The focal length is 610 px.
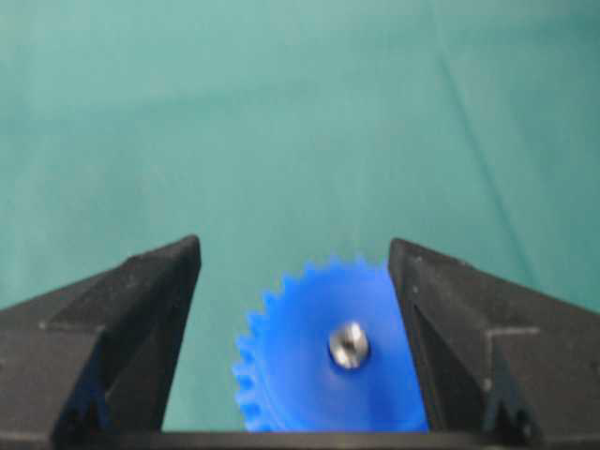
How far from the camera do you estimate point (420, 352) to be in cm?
14.0

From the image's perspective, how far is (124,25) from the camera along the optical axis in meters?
0.335

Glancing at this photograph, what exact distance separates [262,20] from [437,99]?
0.349 feet

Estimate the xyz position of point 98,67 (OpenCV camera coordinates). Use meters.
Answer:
(-0.104, -0.087, 0.321)

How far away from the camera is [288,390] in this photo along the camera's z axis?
0.185m

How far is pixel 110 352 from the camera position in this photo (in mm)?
94

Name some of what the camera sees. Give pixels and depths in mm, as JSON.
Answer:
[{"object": "shaft", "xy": [350, 344], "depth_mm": 187}]

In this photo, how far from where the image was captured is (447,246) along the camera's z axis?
0.254 m

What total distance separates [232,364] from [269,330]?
48 mm

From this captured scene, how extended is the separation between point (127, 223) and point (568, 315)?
0.688 feet

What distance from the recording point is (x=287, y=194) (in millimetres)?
273

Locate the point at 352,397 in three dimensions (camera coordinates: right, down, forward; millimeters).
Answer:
(17, 49, 182)

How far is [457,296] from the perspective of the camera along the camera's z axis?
0.367 feet

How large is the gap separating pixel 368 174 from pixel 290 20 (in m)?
0.109

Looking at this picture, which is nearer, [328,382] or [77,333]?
[77,333]

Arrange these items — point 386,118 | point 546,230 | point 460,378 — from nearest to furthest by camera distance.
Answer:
point 460,378, point 546,230, point 386,118

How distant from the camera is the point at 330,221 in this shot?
0.868ft

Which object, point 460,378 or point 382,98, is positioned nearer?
point 460,378
